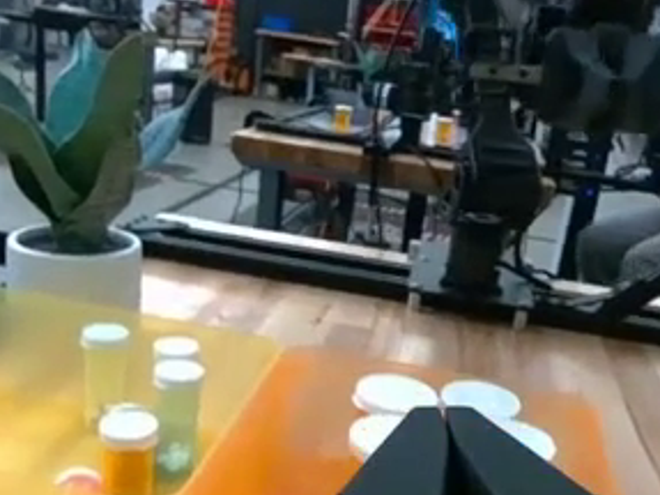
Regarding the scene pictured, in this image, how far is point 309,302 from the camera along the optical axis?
2.422ft

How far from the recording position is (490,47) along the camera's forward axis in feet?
2.112

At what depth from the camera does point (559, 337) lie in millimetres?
722

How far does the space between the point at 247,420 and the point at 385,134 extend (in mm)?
1499

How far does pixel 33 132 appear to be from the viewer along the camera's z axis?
521 mm

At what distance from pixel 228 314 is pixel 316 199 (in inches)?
54.37

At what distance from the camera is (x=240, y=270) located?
0.804 m

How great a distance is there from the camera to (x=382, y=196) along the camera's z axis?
6.934 ft

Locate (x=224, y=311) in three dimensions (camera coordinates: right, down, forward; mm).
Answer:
(-96, 60, 690)

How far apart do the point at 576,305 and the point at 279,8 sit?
4531mm

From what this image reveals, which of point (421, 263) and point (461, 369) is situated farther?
point (421, 263)

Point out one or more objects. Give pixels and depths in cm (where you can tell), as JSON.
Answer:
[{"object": "white caps", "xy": [484, 399]}, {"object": "yellow-bin bottles", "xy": [127, 447], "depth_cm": 35.3}]

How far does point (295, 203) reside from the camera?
197.7 cm

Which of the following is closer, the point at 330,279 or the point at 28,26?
the point at 330,279

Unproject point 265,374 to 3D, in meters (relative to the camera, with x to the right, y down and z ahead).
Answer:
(-0.036, 0.071, 0.417)

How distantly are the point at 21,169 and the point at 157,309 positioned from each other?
0.589 ft

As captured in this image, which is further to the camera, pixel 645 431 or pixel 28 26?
pixel 28 26

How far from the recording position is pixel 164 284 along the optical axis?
2.430ft
